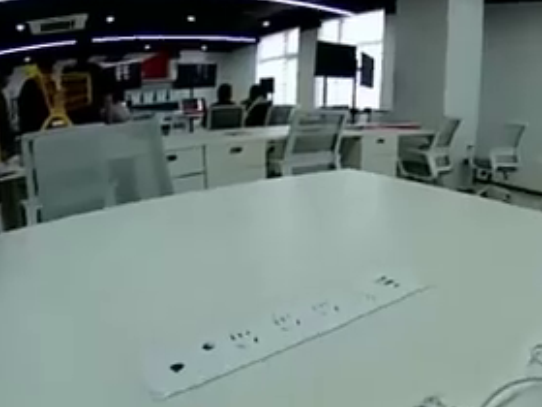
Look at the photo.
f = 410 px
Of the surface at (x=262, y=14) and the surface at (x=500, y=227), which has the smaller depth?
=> the surface at (x=500, y=227)
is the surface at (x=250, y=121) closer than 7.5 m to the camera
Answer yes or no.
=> yes
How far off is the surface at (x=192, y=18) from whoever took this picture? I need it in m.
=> 5.90 m
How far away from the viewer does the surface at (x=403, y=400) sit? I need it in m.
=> 0.23 m
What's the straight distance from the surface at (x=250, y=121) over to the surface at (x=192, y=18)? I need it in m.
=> 2.37 m
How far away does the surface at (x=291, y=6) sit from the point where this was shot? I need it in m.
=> 5.58 m
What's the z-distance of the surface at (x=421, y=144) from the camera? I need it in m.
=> 3.42 m
